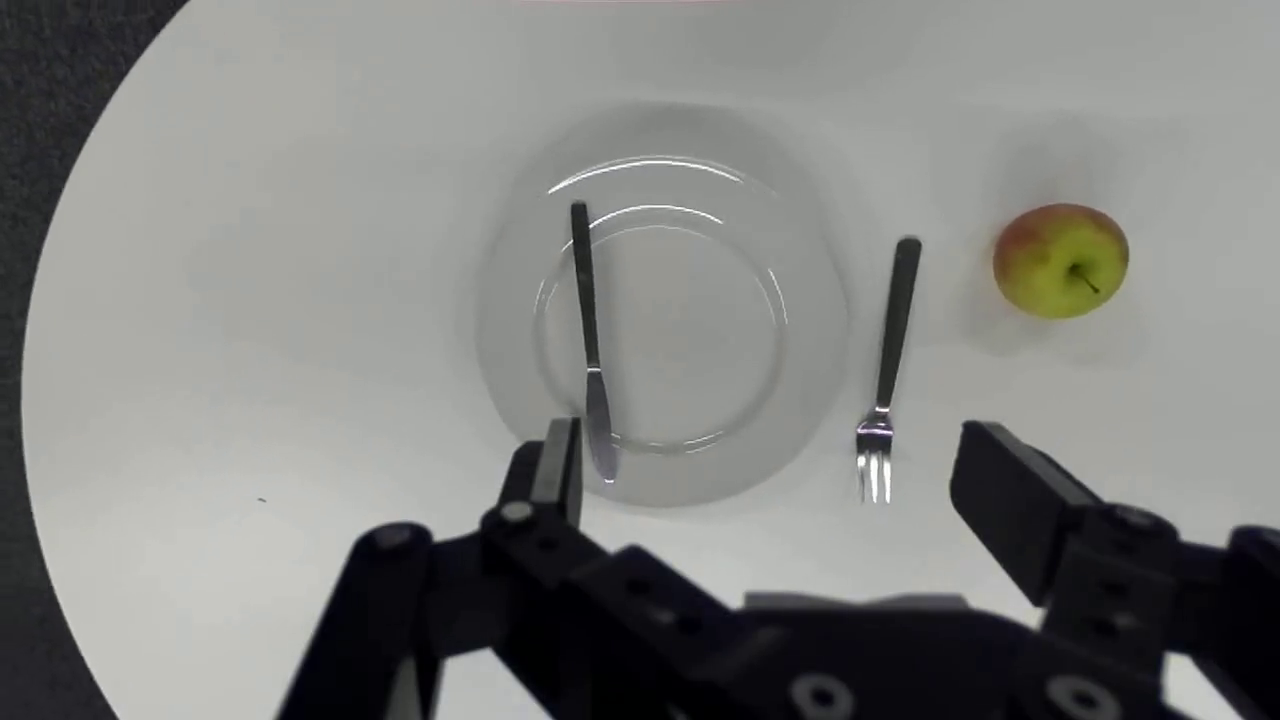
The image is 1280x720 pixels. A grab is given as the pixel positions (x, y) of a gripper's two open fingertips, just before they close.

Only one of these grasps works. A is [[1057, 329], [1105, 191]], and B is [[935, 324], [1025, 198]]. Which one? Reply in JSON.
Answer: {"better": "A", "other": "slips"}

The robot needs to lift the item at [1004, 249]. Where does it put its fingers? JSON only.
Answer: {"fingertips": [[1013, 326], [1097, 190]]}

